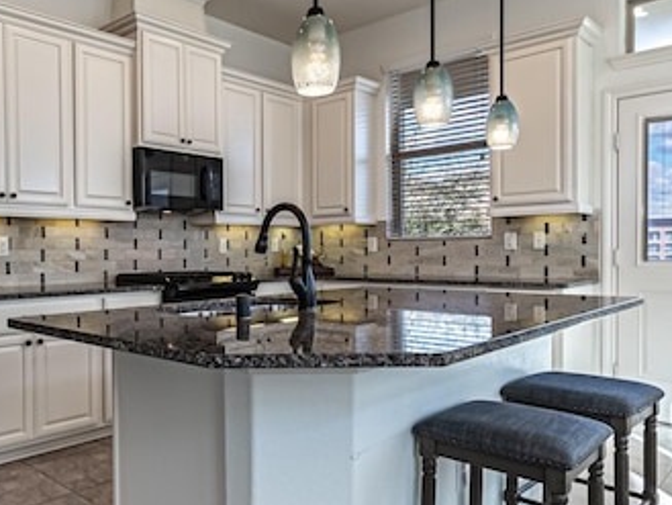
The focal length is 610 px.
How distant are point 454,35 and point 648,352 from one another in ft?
8.05

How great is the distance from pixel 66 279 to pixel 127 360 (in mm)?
2003

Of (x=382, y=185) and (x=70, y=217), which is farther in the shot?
(x=382, y=185)

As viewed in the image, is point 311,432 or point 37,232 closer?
point 311,432

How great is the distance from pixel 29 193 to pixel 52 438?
1333 millimetres

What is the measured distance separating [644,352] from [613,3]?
83.5 inches

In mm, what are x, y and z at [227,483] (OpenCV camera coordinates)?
(-286, 597, 1547)

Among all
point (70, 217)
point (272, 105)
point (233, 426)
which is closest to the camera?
point (233, 426)

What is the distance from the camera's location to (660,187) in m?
3.95

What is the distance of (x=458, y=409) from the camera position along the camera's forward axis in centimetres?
181

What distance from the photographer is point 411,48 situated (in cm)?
486

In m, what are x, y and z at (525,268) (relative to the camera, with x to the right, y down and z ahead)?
(1.23, 0.11, 4.36)

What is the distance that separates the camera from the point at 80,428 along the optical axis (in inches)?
123

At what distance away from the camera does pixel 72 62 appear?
3.34 meters

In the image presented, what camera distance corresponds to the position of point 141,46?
12.0 ft

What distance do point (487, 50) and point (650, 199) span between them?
53.8 inches

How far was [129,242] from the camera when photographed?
395 cm

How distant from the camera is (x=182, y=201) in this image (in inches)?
153

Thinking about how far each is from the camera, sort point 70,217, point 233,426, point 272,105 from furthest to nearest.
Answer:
point 272,105
point 70,217
point 233,426

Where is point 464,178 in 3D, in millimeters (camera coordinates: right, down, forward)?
(882, -528, 4609)

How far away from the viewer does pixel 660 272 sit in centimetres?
394

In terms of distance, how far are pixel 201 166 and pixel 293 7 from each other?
1492 mm

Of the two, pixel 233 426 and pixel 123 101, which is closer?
pixel 233 426
